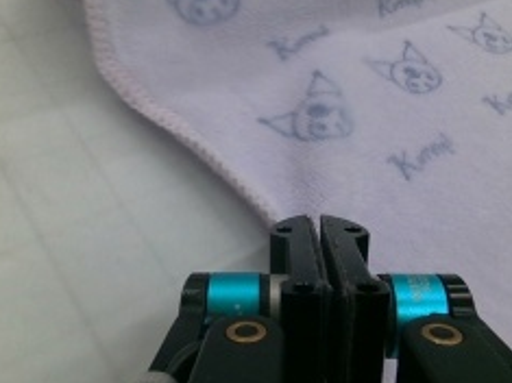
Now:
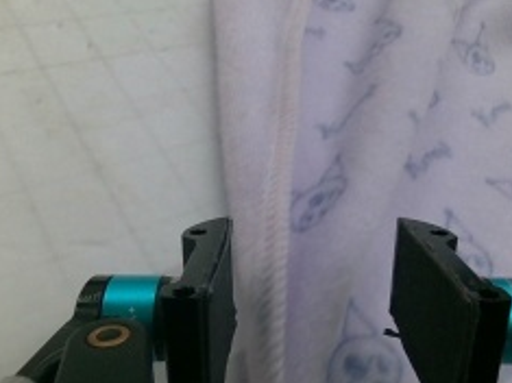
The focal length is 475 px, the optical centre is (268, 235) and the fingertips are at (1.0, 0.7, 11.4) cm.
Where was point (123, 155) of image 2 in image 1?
[33, 149]
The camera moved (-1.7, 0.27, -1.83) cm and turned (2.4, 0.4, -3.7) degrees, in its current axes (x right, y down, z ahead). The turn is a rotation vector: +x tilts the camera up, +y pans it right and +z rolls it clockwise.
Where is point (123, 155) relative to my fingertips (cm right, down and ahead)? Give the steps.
Same point in image 1: (33, 149)
Lens distortion: small
Without the rotation = (33, 149) rotated by (-2.4, -0.4, 3.7) degrees = (36, 154)
Shift in x = 36 - 123 = -87 px
Pixels from centre = 36 - 268 = -232 px
Depth = (focal length * move right - pixels from centre * move ahead) / shift = (475 * (-1.7) - (-232) * (-1.83)) / (-87) = (-807.5 - 424.56) / (-87) = -1232.06 / (-87) = 14.2 cm
Right of the camera = (x - centre x) * depth / focal length = (123 - 268) * 14.2 / 475 = -4.3 cm
Down from the camera = (y - centre y) * depth / focal length = (155 - 235) * 14.2 / 475 = -2.4 cm
Offset = (right, down, depth) - fingertips = (-4.3, -2.4, 14.2) - (1.0, 0.7, 11.4) = (-5.3, -3.1, 2.8) cm
Would the fingertips close on that exact spot? no
